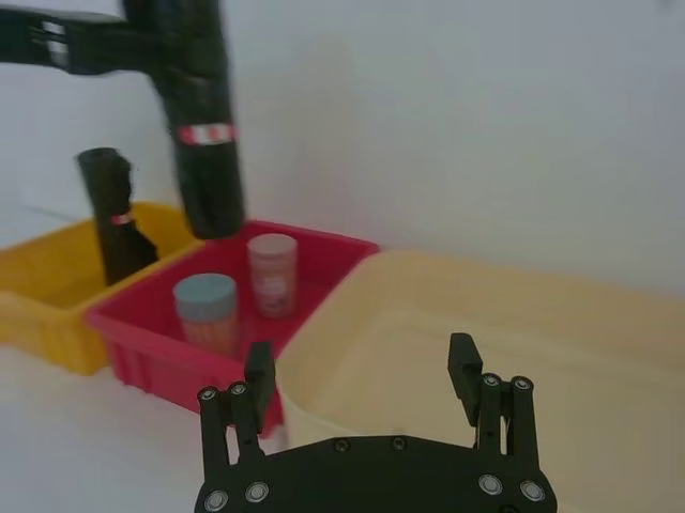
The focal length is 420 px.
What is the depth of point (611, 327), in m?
0.396
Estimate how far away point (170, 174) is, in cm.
57.0
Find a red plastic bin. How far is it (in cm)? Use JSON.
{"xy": [174, 360], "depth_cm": 30.2}
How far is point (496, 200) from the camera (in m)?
0.419
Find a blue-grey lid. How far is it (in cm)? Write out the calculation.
Pixel: (206, 296)
Edge pixels: (176, 300), (236, 295)
Span in the image = sqrt((236 - 176)^2 + (300 - 295)^2) = 60 px
Physical span: about 4.7 cm
Depth = focal length * physical span / span in the image = 420 * 4.7 / 60 = 32.9 cm
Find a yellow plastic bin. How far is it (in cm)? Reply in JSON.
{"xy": [50, 273], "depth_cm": 48.2}
